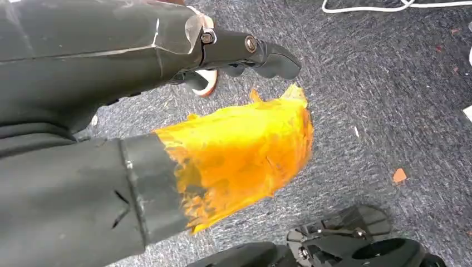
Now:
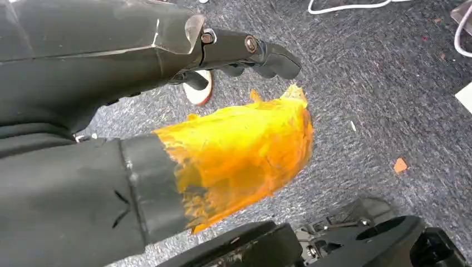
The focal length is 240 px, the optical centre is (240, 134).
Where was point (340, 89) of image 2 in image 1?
[347, 93]
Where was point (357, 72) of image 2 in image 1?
[366, 77]
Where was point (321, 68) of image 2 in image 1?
[330, 69]
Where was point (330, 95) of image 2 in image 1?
[336, 98]
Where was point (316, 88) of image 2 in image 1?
[323, 89]
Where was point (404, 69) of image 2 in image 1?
[414, 79]
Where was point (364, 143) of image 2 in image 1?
[366, 150]
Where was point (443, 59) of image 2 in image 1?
[455, 72]
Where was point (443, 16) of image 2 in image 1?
[461, 27]
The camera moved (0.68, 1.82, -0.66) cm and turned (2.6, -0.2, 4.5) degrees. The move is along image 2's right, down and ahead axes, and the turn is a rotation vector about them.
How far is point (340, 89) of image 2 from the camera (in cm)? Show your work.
Match in image 1: (347, 93)
Lens distortion: small
Corrected for the turn = (347, 93) rotated by (-2.6, 0.2, -4.5) degrees = (344, 96)
Shift in y = 96 - 89 = 7 px, too small to triangulate
Depth by eye: about 62.1 cm
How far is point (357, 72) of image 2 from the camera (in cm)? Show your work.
Match in image 1: (366, 77)
Lens distortion: small
Corrected for the turn = (366, 77) rotated by (-2.6, 0.2, -4.5) degrees = (361, 79)
Shift in y = 79 - 72 = 7 px, too small to triangulate
Depth by eye: about 60.8 cm
